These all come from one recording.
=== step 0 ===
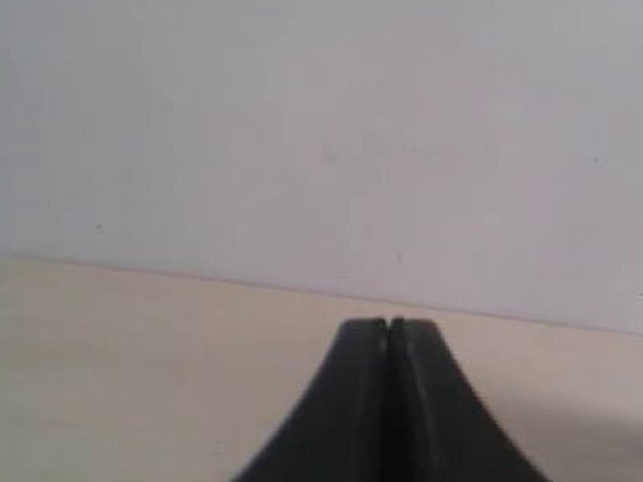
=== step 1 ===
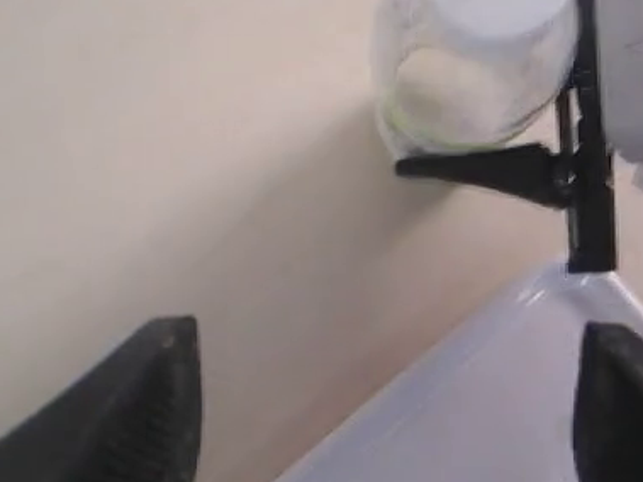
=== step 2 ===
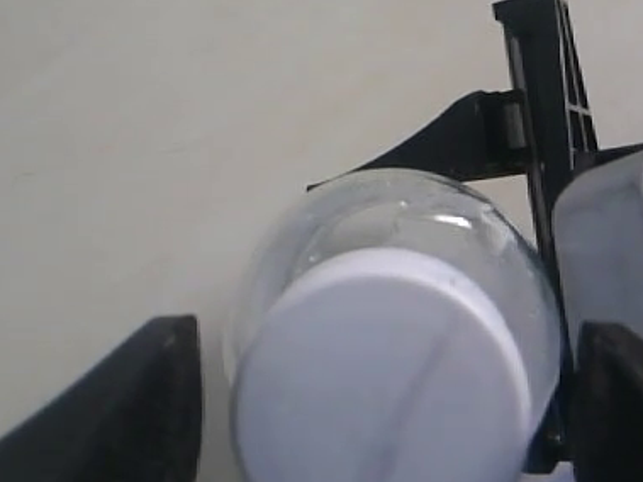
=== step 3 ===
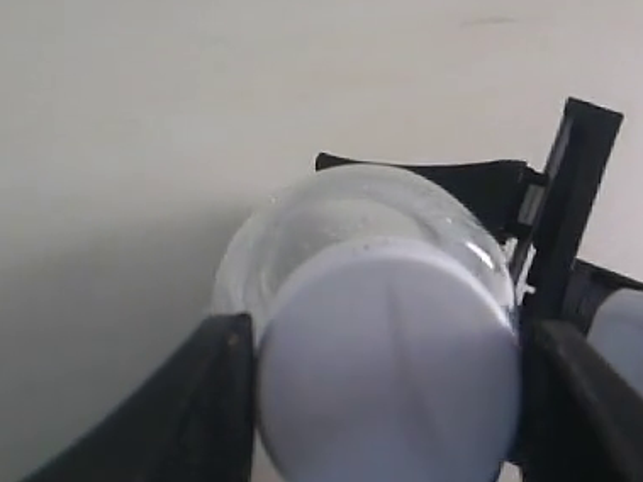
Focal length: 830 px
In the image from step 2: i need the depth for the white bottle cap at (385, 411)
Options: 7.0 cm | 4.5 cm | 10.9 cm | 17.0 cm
10.9 cm
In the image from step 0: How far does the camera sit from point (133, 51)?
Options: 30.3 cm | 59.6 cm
59.6 cm
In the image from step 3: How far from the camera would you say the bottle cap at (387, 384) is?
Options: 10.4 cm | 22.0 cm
10.4 cm
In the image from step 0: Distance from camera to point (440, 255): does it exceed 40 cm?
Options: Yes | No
Yes
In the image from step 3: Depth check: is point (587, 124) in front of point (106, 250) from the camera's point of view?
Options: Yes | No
Yes
